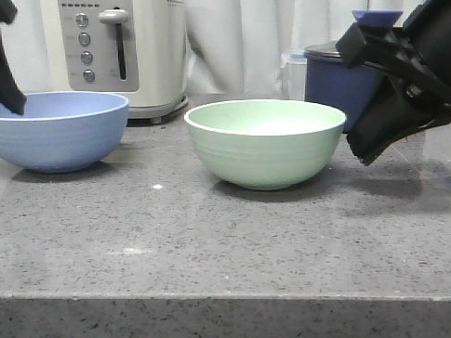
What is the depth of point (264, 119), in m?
0.448
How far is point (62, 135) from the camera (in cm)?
37.4
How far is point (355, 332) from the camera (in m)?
0.251
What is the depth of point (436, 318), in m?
0.247
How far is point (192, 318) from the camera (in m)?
0.249
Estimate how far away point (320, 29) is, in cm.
79.0
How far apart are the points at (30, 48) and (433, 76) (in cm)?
74.6
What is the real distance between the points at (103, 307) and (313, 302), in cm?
11.3
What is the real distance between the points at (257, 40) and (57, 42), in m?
0.354
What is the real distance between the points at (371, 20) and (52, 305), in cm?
48.4
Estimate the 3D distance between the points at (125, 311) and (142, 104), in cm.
37.8
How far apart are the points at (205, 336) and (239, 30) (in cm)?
66.1
